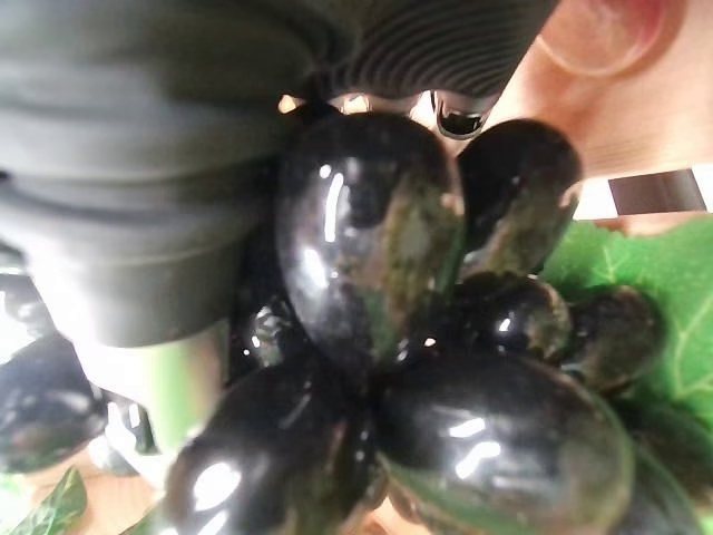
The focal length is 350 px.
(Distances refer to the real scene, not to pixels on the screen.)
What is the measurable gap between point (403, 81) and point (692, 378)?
9.1 cm

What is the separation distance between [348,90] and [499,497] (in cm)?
8.6

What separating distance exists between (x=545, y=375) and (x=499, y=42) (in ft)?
0.230

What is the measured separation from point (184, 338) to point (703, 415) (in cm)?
10.9

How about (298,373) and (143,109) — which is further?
(298,373)

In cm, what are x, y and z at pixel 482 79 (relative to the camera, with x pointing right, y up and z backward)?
(3.6, 5.1, -8.8)

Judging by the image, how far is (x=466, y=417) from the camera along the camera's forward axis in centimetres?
5.8

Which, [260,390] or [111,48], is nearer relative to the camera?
[111,48]

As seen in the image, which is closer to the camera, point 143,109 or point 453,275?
point 143,109

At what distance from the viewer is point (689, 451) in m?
0.070

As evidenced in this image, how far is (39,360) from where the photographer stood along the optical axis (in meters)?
0.090

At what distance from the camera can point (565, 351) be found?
0.073 m

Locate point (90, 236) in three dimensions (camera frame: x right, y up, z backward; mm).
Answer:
(-38, 7, -53)

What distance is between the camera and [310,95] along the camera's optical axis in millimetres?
81

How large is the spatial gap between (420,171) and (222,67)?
1.25 inches

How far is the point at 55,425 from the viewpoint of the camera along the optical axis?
8.8 centimetres

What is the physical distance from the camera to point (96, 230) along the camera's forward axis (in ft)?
0.174

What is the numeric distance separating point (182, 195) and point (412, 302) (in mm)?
42

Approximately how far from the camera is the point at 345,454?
0.063 metres

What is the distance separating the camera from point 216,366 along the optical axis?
7.7 cm

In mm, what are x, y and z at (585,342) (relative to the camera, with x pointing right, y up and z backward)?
(52, -12, -74)
